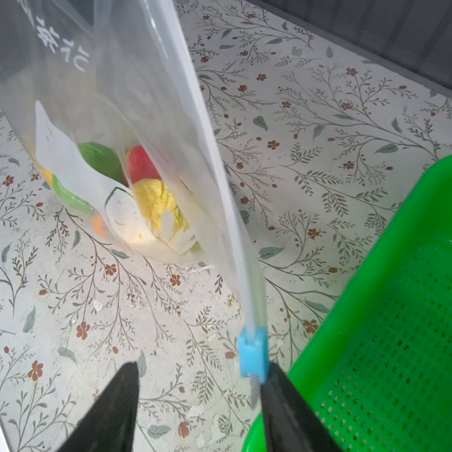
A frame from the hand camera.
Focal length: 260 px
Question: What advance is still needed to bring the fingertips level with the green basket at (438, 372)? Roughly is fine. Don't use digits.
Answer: Ten centimetres

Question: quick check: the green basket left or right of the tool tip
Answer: Right

